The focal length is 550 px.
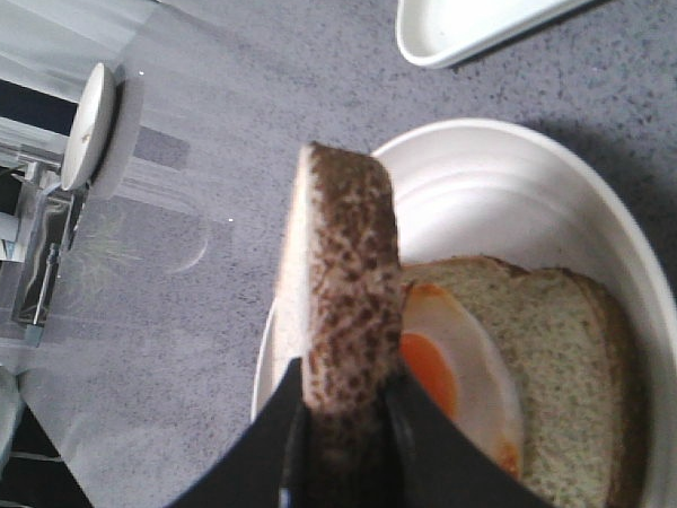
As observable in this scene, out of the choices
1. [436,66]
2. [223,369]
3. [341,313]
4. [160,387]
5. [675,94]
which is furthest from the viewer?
[160,387]

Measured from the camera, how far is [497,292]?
171 millimetres

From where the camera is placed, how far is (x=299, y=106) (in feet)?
1.162

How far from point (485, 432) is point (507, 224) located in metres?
0.073

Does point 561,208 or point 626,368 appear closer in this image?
point 626,368

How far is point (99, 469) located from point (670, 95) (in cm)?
53.6

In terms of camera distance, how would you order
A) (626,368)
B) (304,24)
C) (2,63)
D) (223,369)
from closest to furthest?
(626,368) → (223,369) → (304,24) → (2,63)

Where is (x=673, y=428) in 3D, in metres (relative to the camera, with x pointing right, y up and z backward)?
(0.076, -0.040, -0.128)

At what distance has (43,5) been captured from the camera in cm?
85.4

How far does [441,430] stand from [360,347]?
19 mm

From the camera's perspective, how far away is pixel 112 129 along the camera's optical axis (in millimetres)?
847

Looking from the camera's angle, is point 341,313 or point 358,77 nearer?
point 341,313

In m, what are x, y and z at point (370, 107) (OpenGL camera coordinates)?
(0.017, 0.076, -0.287)

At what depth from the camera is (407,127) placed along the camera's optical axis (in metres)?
0.260

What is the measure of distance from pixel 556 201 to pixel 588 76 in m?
0.050

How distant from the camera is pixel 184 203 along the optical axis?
49.6cm

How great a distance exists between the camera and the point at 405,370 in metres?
0.105

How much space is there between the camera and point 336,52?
331 millimetres

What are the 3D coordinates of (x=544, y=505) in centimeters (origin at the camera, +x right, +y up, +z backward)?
(2.4, -2.9, -6.5)

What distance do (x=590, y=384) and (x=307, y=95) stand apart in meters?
0.257

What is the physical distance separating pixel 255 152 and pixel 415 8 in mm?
169

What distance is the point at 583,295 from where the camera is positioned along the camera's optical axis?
150 mm

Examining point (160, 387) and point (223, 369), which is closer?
point (223, 369)
